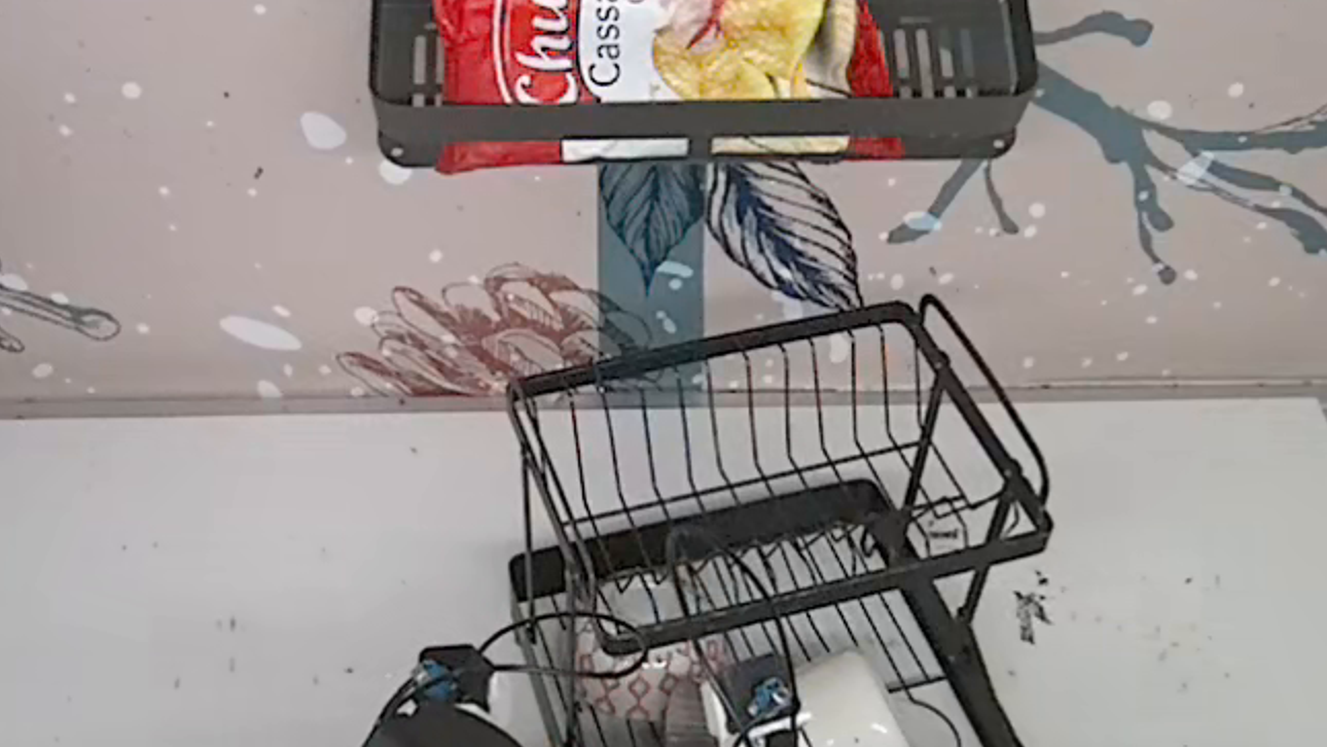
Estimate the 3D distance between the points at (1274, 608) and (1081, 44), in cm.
42.9
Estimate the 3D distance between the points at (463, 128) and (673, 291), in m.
0.321
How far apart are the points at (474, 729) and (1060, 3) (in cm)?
67.7
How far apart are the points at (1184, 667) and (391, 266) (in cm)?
66.4
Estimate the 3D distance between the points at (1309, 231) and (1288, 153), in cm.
8.1
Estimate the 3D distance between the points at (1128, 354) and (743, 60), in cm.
53.5
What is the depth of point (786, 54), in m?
0.888
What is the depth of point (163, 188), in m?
1.128
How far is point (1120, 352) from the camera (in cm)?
126.0
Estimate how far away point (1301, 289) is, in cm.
120.0
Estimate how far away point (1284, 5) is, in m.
1.014
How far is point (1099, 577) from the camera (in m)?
1.113
